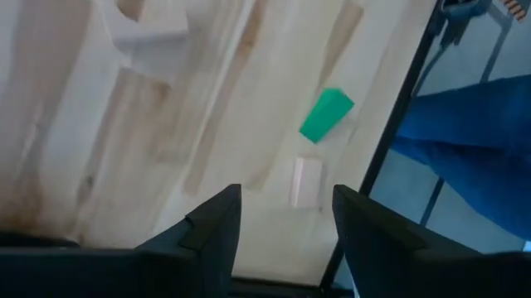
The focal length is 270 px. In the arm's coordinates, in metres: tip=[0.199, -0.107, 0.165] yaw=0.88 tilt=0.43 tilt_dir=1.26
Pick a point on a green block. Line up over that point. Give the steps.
Green block: pixel (326, 115)
Where the gripper would land: (205, 137)
Gap right in the image ≈ 0.138 m
Gap up in the image ≈ 0.021 m
Image right, in the arm's axes = (cos(yaw), sin(yaw)) = (cos(0.88), sin(0.88)) = (0.637, 0.771)
Image up, in the arm's axes = (-sin(yaw), cos(yaw)) = (-0.771, 0.637)
Move = gap right × image right + gap up × image up = 0.138 × (0.637, 0.771) + 0.021 × (-0.771, 0.637) = (0.072, 0.120) m
Goal = tip + move = (0.199, -0.107) + (0.072, 0.120) = (0.271, 0.013) m
Length of the move = √(0.072² + 0.120²) = 0.140 m
Lined up before the move (within 0.02 m)? 0.140 ≥ 0.02, so no
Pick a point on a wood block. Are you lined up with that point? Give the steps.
Wood block: pixel (307, 180)
Where the gripper would land: (205, 137)
Gap right in the image ≈ 0.126 m
Gap up in the image ≈ -0.062 m
Image right, in the arm's axes = (cos(yaw), sin(yaw)) = (cos(0.88), sin(0.88)) = (0.637, 0.771)
Image up, in the arm's axes = (-sin(yaw), cos(yaw)) = (-0.771, 0.637)
Move = gap right × image right + gap up × image up = 0.126 × (0.637, 0.771) + (-0.062) × (-0.771, 0.637) = (0.128, 0.058) m
Goal = tip + move = (0.199, -0.107) + (0.128, 0.058) = (0.327, -0.049) m
Length of the move = √(0.128² + 0.058²) = 0.141 m
Lined up (within 0.02 m)? 0.141 ≥ 0.02, so no
